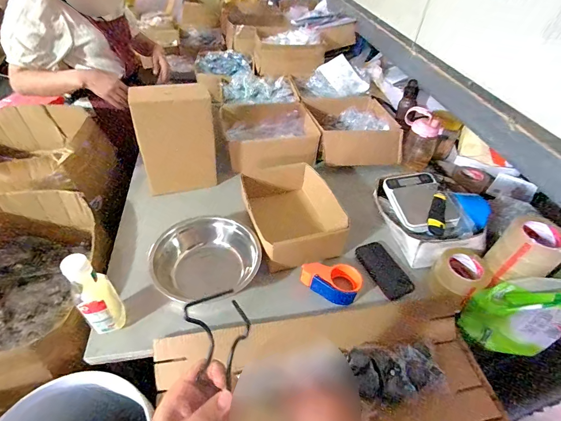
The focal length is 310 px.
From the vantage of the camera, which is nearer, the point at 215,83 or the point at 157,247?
the point at 157,247

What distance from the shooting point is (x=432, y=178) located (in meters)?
0.945

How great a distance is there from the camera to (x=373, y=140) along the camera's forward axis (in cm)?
114.5

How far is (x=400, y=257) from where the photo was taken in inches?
32.53

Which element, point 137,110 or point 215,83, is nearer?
point 137,110

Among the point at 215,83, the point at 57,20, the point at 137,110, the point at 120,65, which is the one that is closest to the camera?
the point at 137,110

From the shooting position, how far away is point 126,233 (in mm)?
863

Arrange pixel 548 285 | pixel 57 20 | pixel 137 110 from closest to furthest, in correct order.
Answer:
pixel 548 285
pixel 137 110
pixel 57 20

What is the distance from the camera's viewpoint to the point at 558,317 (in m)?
0.705

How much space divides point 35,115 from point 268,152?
881 millimetres

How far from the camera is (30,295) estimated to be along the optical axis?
85.9 centimetres

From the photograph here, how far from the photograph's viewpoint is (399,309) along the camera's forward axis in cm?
73.7

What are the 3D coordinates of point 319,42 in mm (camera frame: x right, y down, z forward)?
(181, -770, 1430)

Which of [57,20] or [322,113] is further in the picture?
[322,113]

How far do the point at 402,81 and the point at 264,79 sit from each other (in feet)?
2.006

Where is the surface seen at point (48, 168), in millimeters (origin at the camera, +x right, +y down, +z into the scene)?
(-669, -120, 897)

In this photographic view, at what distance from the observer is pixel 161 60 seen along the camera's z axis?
4.353 ft

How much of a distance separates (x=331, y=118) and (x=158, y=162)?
2.542 feet

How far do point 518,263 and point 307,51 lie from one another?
47.03 inches

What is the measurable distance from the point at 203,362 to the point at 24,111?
1.278m

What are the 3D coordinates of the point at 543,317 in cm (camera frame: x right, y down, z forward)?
(61.1, 24.8, 72.3)

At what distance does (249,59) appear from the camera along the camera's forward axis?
161.4 cm

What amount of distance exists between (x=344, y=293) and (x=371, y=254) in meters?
0.169
